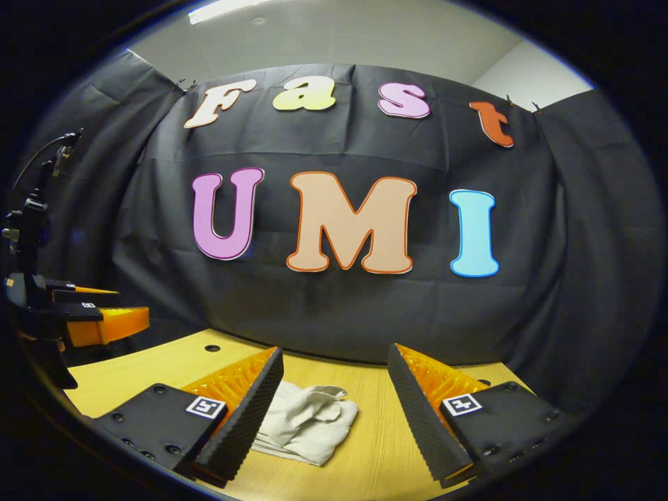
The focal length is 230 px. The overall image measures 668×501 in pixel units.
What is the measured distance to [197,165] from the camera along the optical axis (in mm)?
643

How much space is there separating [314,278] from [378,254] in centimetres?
19.9

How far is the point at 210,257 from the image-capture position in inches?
26.21

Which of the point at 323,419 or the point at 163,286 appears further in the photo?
the point at 163,286

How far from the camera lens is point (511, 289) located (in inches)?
21.17

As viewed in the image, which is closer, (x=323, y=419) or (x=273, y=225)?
(x=323, y=419)

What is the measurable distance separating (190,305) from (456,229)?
0.994m

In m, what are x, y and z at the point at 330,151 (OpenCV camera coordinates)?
(-0.011, -0.327, 0.593)

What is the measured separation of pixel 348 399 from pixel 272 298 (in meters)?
0.414

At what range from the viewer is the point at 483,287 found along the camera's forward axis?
556 mm

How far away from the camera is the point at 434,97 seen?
54.4cm

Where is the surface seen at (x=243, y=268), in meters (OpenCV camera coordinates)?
(-0.288, 0.065, 0.668)

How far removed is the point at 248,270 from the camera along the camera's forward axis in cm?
66.7

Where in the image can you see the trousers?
(307, 421)

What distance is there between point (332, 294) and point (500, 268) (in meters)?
0.532

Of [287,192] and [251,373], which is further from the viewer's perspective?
[287,192]

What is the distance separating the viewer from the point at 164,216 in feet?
2.166

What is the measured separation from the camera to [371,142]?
1.879ft
